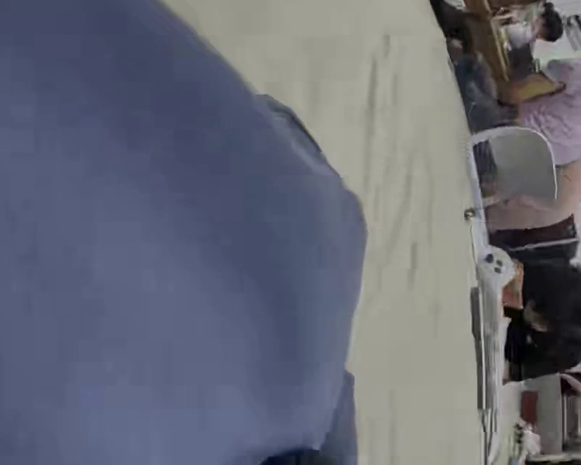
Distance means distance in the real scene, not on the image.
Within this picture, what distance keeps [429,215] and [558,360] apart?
1125mm

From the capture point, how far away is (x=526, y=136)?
1.110 m

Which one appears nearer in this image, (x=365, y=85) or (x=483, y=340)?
(x=365, y=85)

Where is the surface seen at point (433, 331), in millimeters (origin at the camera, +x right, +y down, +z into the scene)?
(115, 78, 315)

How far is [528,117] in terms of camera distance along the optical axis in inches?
48.60

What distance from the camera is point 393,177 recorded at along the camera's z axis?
28.0 centimetres

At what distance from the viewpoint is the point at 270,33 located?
0.170 metres

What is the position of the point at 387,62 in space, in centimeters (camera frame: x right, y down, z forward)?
(8.0, -14.4, 32.7)

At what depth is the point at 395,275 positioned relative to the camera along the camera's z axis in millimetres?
255

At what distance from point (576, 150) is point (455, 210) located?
1167 millimetres

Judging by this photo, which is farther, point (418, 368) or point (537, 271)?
point (537, 271)

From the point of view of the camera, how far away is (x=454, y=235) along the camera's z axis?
1.461ft

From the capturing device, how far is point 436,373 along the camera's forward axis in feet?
1.017

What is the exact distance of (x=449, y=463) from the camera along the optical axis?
0.323 meters

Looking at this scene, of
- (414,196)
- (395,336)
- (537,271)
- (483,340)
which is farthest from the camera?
(537,271)

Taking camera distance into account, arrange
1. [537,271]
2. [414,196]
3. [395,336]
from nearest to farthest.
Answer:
1. [395,336]
2. [414,196]
3. [537,271]

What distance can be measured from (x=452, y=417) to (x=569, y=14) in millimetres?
7389

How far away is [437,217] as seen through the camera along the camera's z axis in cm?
37.3

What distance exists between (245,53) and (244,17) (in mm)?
17

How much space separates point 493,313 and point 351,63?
464 millimetres

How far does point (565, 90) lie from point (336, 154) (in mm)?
1354

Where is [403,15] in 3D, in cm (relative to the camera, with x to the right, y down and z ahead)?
(14.1, -27.7, 47.4)
